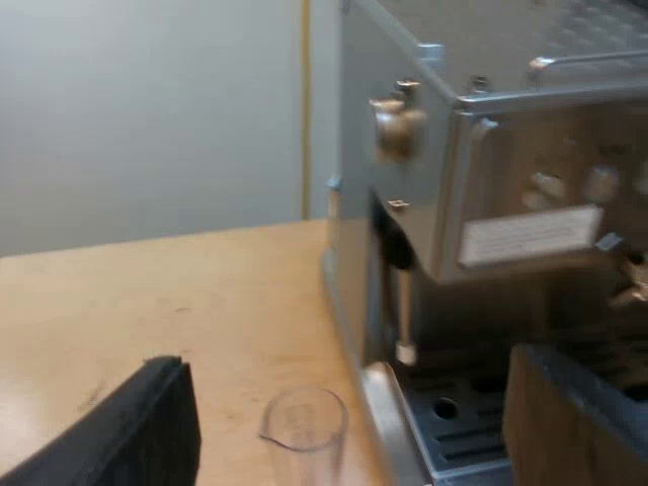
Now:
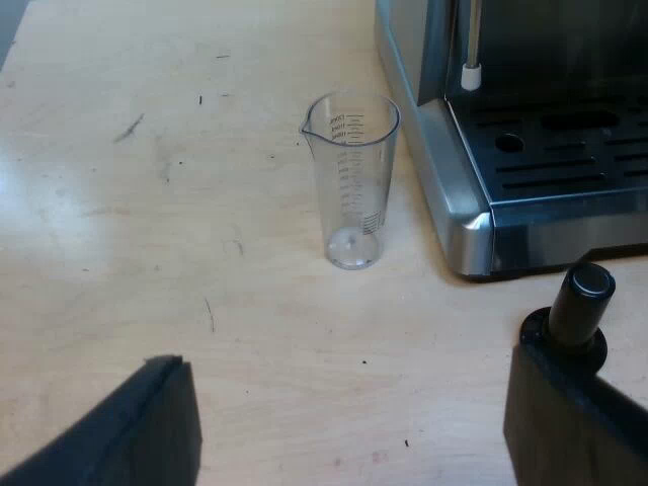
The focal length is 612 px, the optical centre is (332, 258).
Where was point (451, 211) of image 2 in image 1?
[397, 481]
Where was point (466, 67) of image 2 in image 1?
[400, 345]
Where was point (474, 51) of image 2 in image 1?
[405, 334]
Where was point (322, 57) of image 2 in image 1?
[274, 305]
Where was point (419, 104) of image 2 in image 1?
[364, 366]
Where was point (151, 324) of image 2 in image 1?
out of view
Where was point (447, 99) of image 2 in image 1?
[388, 363]
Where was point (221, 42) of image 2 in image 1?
[181, 294]
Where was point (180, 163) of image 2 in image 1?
hidden
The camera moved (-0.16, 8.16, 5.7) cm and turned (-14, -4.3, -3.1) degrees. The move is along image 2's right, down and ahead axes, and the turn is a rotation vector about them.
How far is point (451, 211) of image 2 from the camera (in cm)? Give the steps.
Same point in image 1: (397, 481)
Lens distortion: small
With the camera's turn undone = (397, 481) rotated by (14, 4.3, 3.1) degrees = (431, 328)
Parallax in y = 328 − 211 = 117 px
Pixels from centre = 328 − 258 = 70 px
Depth = (focal length × move down − pixels from centre × move ahead) / parallax = (612 × 8.16 − 70 × 5.7) / 117 = (4993.92 − 399) / 117 = 4594.92 / 117 = 39.3 cm
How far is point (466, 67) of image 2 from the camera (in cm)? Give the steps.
Same point in image 1: (400, 345)
Lens distortion: small
With the camera's turn undone = (400, 345) rotated by (14, 4.3, 3.1) degrees = (446, 200)
Parallax in y = 200 − 67 = 133 px
Pixels from centre = 200 − 258 = -58 px
Depth = (focal length × move down − pixels from centre × move ahead) / parallax = (612 × 8.16 − (-58) × 5.7) / 133 = (4993.92 − (-330.6)) / 133 = 5324.52 / 133 = 40.0 cm
